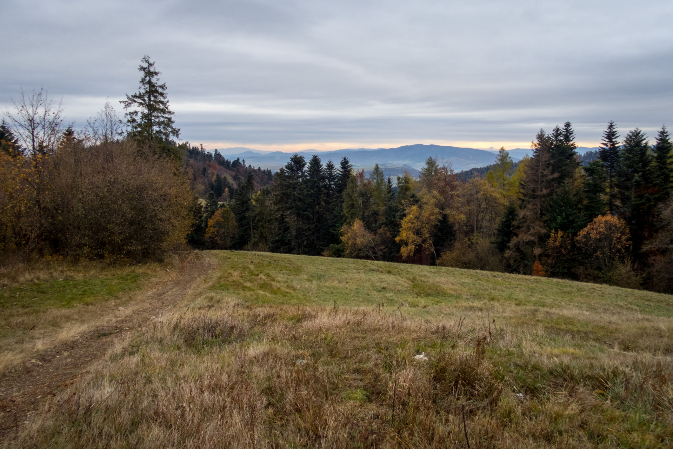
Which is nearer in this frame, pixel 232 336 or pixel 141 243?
pixel 232 336

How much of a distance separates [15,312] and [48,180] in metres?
8.61

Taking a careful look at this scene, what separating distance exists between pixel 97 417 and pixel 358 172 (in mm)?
68144

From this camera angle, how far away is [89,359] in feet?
22.5

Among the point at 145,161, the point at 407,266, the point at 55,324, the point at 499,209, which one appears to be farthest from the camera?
the point at 499,209

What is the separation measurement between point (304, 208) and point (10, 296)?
129 ft

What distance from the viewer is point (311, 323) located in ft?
25.3

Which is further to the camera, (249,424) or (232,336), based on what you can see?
(232,336)

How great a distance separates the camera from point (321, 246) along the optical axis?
50.6 meters

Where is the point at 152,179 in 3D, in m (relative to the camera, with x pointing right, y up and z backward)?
(-11.05, 2.68, -18.56)

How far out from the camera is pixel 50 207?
15062mm

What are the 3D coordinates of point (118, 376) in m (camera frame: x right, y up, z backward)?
(-3.42, -2.38, -4.85)

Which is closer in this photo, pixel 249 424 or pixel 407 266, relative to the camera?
pixel 249 424

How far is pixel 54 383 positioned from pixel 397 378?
609cm

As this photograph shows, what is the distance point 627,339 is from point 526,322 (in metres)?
2.58

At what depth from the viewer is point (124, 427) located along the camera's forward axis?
3395 millimetres

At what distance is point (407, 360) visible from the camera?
505cm

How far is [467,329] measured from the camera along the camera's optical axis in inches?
311

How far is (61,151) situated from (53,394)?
669 inches

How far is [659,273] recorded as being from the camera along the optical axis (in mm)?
27938

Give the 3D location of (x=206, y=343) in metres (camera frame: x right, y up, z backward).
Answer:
(-2.81, -2.59, -6.72)

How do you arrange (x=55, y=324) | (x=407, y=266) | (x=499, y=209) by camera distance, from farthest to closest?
(x=499, y=209) > (x=407, y=266) > (x=55, y=324)

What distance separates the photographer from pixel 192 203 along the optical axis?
34906 millimetres
